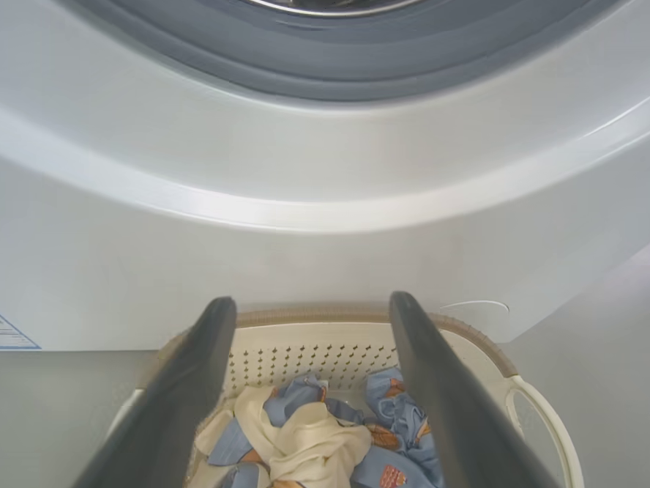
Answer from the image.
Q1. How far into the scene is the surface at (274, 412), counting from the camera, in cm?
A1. 31 centimeters

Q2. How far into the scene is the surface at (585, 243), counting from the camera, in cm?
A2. 28 centimeters

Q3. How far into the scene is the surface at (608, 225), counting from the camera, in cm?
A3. 26 centimeters

